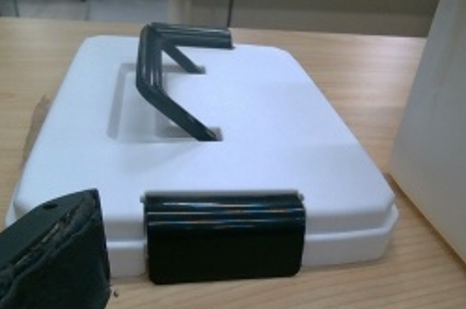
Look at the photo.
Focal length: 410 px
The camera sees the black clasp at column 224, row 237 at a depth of 0.167 m.
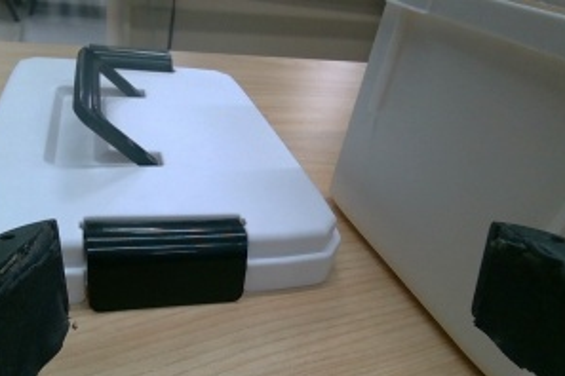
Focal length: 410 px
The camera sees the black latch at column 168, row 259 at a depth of 0.169 m.
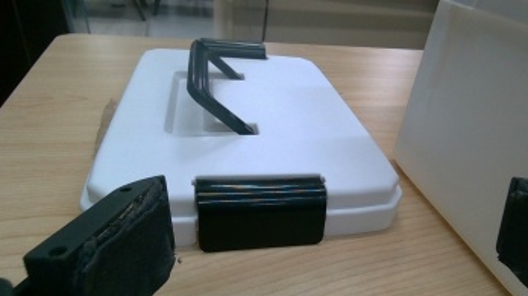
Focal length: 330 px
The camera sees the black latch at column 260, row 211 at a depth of 0.167 m.
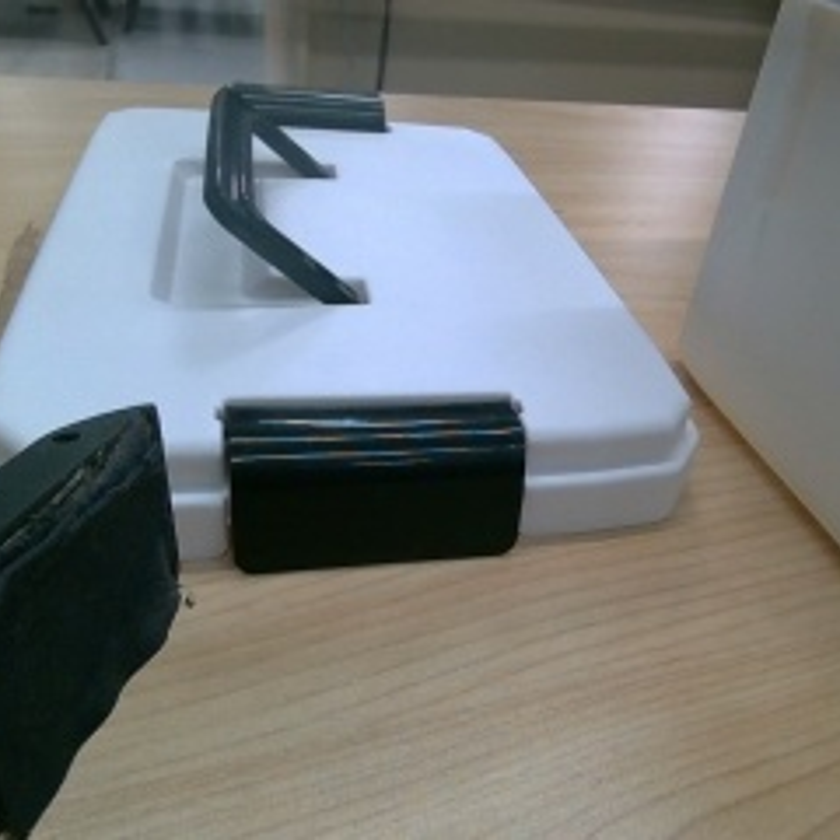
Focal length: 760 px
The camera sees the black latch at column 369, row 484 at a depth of 0.168 m.
